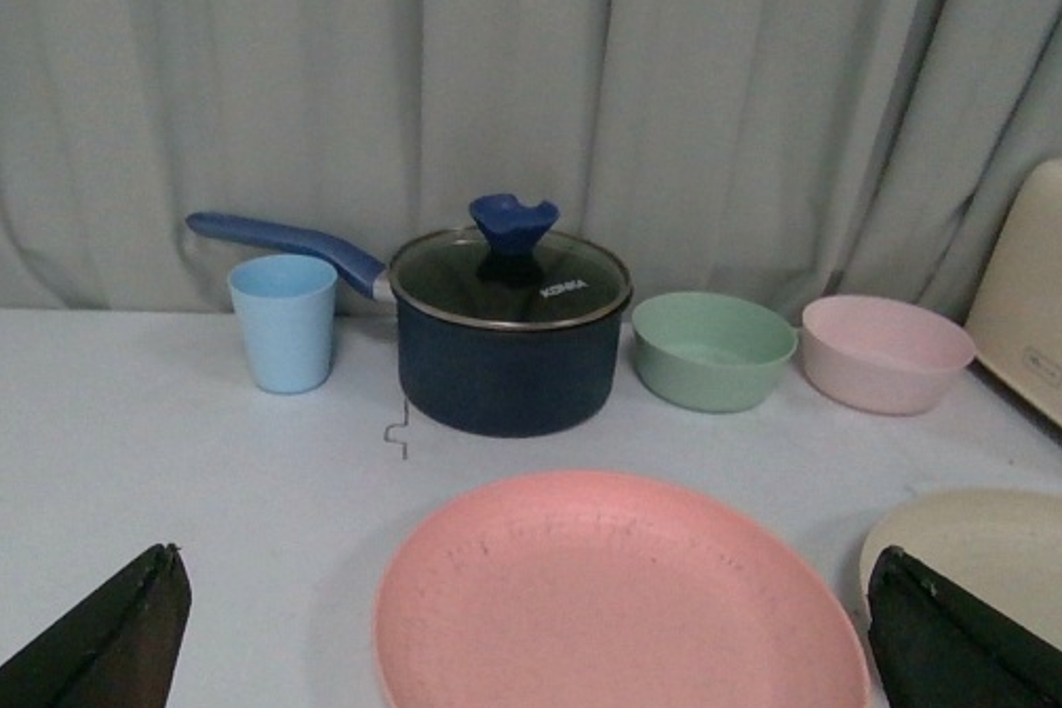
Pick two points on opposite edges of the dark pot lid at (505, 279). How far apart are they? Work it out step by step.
Real size ≈ 16.5 cm
Edge pixels: (390, 273), (630, 286)
Size in pixels = √((630 − 390)² + (286 − 273)²) = 240 px
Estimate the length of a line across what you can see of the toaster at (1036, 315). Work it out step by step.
Real size ≈ 17.6 cm
Edge pixels: (1036, 167), (1036, 409)
Size in pixels = 409 − 167 = 242 px
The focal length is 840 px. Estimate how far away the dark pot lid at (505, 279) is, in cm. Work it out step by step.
Distance = focal length × real size ÷ size in pixels = 840 × 16.5 ÷ 240 = 57.8 cm
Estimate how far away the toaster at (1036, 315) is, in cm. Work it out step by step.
Distance = focal length × real size ÷ size in pixels = 840 × 17.6 ÷ 242 = 61.1 cm
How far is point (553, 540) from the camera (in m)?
0.49
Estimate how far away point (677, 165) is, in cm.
62.4
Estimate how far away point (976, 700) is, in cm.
8.2
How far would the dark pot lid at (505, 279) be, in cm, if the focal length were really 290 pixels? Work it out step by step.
Distance = focal length × real size ÷ size in pixels = 290 × 16.5 ÷ 240 = 19.9 cm
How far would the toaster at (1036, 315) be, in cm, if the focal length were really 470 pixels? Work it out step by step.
Distance = focal length × real size ÷ size in pixels = 470 × 17.6 ÷ 242 = 34.2 cm
